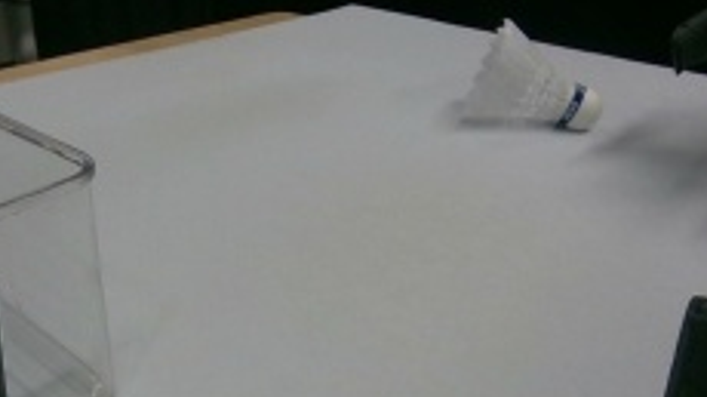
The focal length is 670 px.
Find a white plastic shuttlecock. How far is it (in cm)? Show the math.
Position in the image: (521, 90)
Edges: (482, 67), (593, 120)
Apparent size = √((593 − 482)² + (120 − 67)²) = 123 px
Real size ≈ 7.6 cm
Distance = focal length × real size ÷ apparent size = 670 × 7.6 ÷ 123 = 41.4 cm
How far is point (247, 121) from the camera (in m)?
0.41
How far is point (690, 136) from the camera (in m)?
0.42
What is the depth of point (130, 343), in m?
0.23
